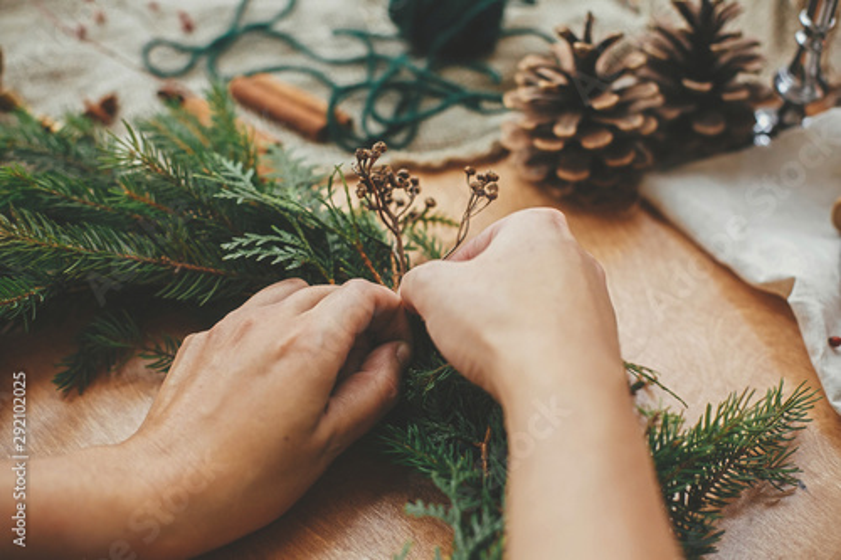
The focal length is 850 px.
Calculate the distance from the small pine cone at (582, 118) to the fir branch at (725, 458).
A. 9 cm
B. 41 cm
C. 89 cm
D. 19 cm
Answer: D
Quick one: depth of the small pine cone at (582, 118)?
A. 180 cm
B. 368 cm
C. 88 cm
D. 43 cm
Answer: D
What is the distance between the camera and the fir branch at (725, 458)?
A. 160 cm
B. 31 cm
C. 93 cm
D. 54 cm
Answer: B
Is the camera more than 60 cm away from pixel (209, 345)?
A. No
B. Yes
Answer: A
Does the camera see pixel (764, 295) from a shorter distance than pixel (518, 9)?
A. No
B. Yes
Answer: B
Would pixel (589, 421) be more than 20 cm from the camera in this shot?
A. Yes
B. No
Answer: A
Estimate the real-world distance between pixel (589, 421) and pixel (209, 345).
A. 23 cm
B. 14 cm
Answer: B
